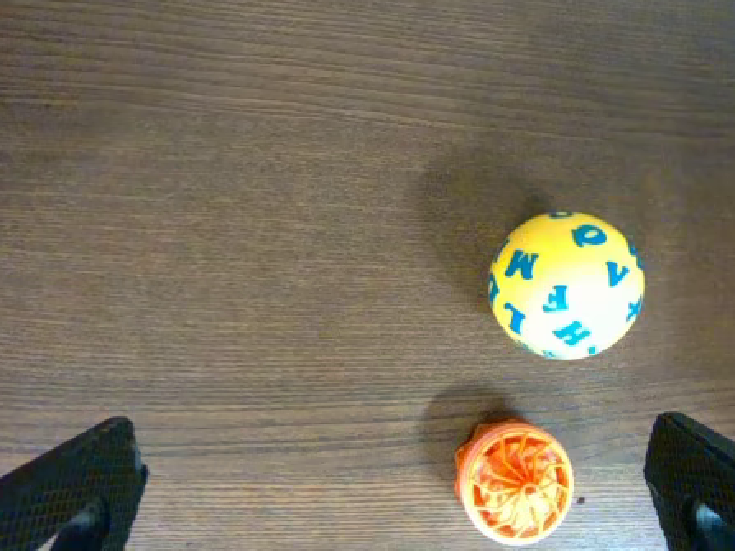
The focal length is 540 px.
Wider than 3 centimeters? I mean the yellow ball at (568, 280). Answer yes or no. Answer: Yes
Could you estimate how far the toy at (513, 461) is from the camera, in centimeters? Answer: 23.8 centimeters
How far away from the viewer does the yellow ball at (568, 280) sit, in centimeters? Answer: 21.1 centimeters
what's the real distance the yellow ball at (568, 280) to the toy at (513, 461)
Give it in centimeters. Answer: 8.8 centimeters
